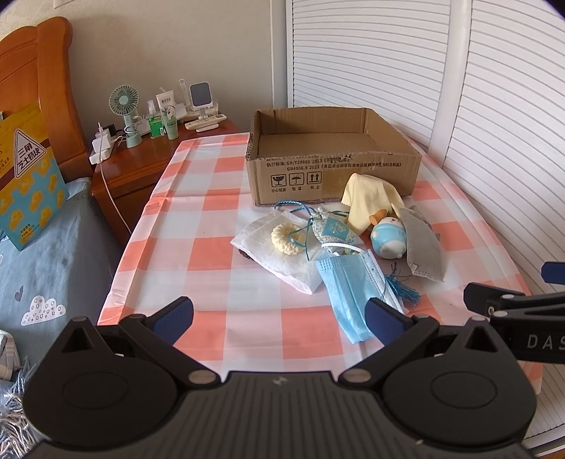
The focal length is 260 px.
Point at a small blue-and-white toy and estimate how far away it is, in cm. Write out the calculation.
Location: (388, 240)
Edges: (388, 216), (388, 259)
Apparent span = 259 - 216 = 43 px
True span ≈ 5.0 cm
Depth = focal length · true span / apparent span = 260 · 5.0 / 43 = 30.2 cm
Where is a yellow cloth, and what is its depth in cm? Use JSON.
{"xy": [371, 201], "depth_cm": 31.2}
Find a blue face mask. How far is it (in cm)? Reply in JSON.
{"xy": [350, 286], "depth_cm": 23.5}
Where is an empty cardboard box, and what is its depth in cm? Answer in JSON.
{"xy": [332, 166], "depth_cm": 34.1}
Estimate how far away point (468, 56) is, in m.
0.32
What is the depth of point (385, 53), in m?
0.54
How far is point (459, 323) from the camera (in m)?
0.22
